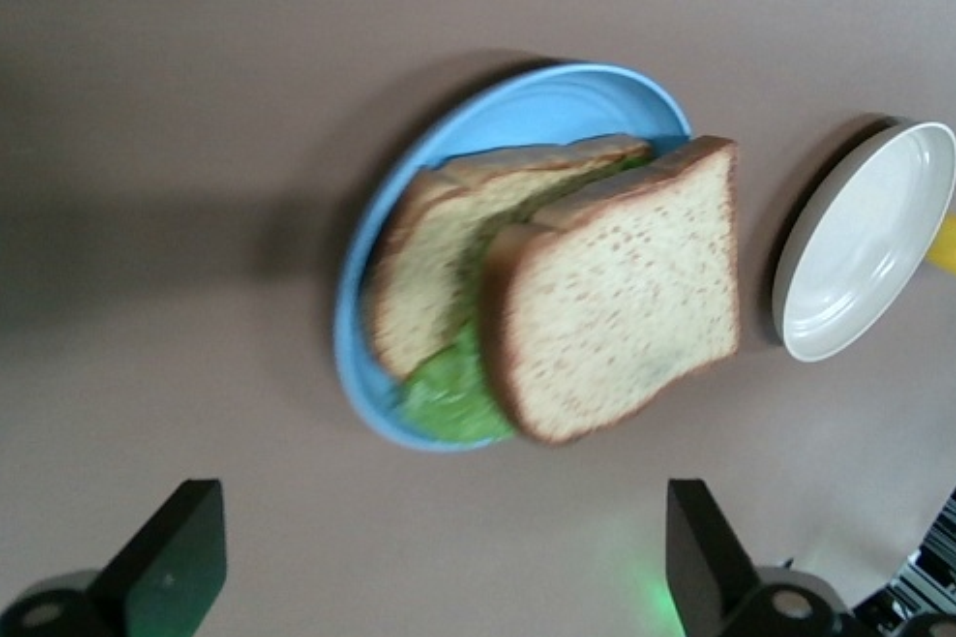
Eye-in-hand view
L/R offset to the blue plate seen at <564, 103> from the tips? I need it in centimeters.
That's 4.0 centimeters to the right.
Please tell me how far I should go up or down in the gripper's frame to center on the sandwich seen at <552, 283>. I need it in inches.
It's 0.9 inches up.
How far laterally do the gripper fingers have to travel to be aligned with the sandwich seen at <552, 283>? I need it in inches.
Something like 1.2 inches to the right.
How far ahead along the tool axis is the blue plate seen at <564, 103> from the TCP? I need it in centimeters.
About 17.0 centimeters along the axis.
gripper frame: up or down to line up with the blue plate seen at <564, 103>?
Go up.
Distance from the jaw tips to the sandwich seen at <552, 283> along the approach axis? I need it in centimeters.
About 12.3 centimeters.
